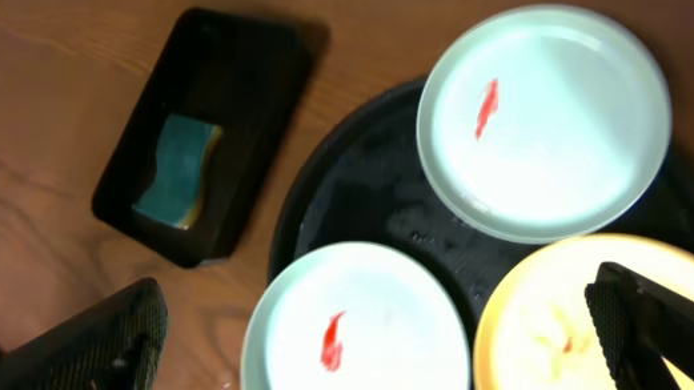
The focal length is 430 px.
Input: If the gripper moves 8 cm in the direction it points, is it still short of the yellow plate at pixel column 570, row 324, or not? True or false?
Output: True.
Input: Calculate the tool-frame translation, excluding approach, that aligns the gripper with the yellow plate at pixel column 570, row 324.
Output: 5.8 in to the right, then 6.9 in down.
